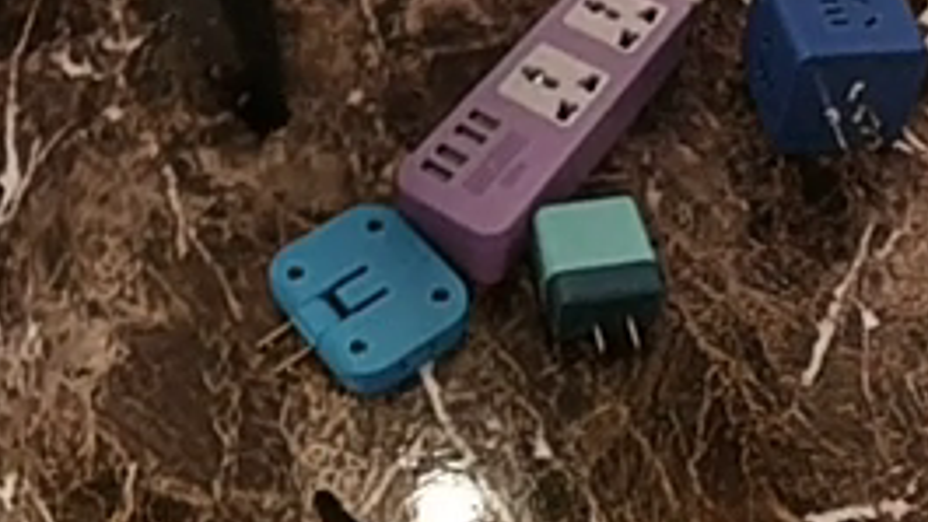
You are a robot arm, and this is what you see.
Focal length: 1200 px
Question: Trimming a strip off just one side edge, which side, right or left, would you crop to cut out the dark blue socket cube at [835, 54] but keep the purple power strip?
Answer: right

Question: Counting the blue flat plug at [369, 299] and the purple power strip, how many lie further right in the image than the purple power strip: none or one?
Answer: none

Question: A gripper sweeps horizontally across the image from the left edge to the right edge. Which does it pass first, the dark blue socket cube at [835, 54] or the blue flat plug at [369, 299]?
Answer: the blue flat plug

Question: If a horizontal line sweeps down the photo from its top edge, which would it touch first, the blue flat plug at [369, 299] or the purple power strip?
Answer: the purple power strip

